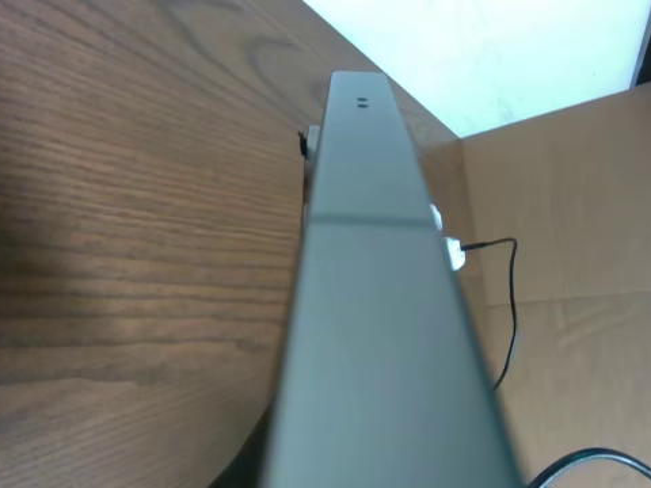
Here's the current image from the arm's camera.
Measured from the camera, the surface at (210, 35) is 34 centimetres away.
The real-world distance between the surface at (30, 37) and the surface at (479, 77) is approximately 70 centimetres.
From the lens, the surface at (511, 190) is about 101 centimetres away.
Of the surface at (267, 63) and the surface at (479, 77), nearest the camera position is the surface at (267, 63).
The surface at (520, 164) sits 100 centimetres from the camera.
